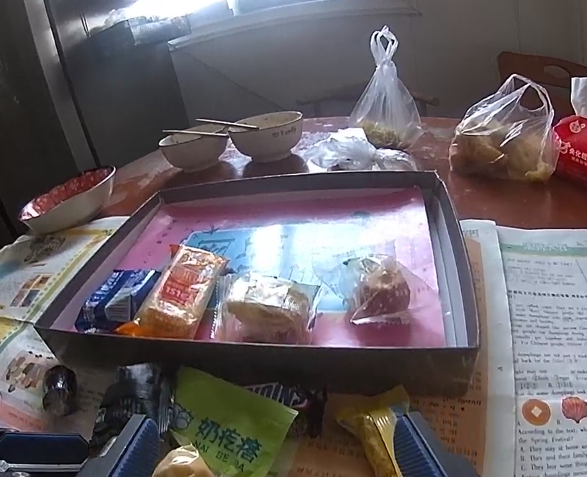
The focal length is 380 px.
I want to know how far point (x=199, y=397) is from the camera. A rough figure will do. Don't use digits. One hundred eighty-six millimetres
What distance separates point (x=245, y=71) from the camera? A rough figure will do. Don't use digits. One thousand three hundred forty-eight millimetres
Find how much deeper point (x=1, y=202) is than point (x=187, y=229) in this image. A rough figure will do. Don't use digits. Six hundred sixty-five millimetres
What's the distance to point (x=58, y=122) from the camera position? A rough figure will do. Don't use digits. Eight hundred forty-three millimetres
Tell me whether point (x=364, y=43) is closer to the camera than point (x=339, y=426). Return a boolean. False
